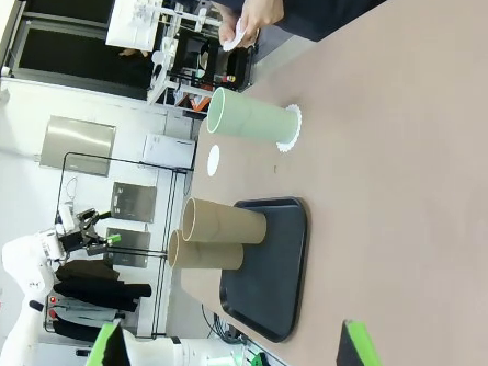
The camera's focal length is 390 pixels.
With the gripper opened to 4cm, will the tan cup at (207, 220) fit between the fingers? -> nope
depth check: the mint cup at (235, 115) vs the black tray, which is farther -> the black tray
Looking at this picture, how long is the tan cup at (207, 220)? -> 17cm
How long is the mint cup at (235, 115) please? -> 18cm
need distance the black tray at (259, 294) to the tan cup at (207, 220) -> 19cm
